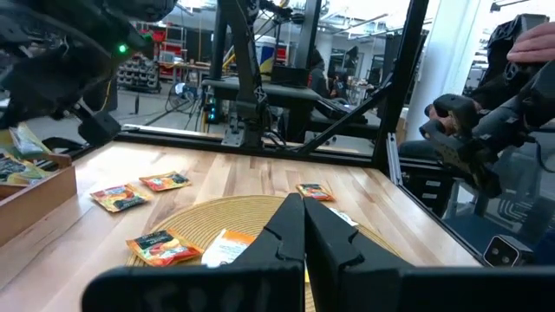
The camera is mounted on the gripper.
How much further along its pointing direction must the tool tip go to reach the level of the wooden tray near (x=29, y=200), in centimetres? about 23.1 cm
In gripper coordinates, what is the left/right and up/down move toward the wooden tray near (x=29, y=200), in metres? left by 0.344 m, down by 0.123 m
